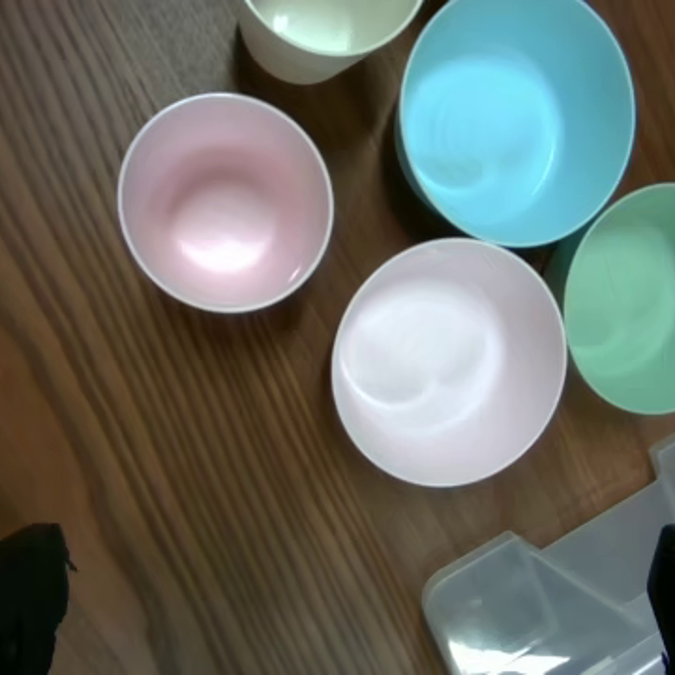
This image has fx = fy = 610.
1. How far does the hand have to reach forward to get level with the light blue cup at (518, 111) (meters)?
About 0.274 meters
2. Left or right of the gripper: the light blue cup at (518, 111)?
Right
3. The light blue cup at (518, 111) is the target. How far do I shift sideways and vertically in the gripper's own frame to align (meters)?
Right 0.083 meters, up 0.039 meters
